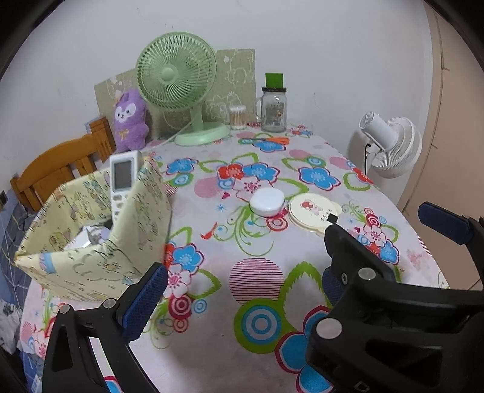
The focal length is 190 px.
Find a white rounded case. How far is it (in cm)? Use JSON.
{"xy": [268, 202], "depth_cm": 25.5}
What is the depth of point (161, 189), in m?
0.231
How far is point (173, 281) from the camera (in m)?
0.188
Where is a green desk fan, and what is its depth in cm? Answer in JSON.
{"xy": [181, 81], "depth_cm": 33.0}
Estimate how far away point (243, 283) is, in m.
0.186
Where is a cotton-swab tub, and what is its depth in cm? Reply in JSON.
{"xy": [237, 117], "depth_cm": 54.1}
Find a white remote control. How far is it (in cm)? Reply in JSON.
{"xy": [122, 181], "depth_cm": 19.3}
